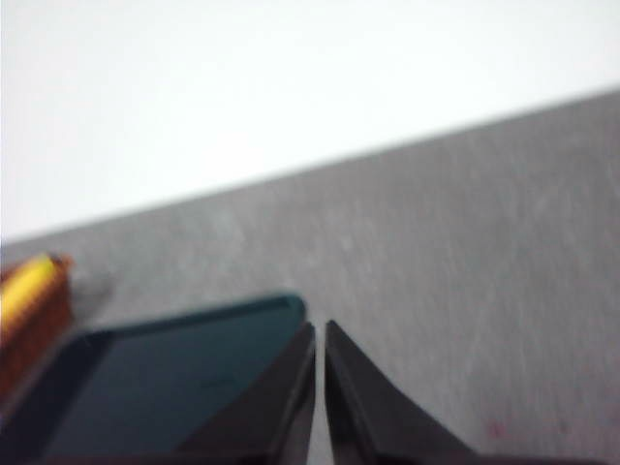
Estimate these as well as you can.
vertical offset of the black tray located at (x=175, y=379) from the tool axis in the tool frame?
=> 7.2 inches down
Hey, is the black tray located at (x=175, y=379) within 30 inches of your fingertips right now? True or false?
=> true
